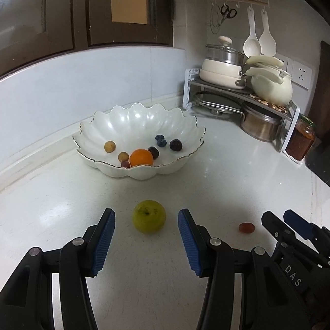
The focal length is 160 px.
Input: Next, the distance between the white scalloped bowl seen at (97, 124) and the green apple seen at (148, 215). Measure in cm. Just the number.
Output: 28.8
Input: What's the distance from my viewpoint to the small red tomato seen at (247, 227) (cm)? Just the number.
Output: 20.5
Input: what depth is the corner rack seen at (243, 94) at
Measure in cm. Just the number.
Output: 39.1
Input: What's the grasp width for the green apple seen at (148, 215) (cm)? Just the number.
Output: 4.6
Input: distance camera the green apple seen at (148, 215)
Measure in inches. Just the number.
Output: 7.9
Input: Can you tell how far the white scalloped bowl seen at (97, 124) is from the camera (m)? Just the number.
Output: 0.381
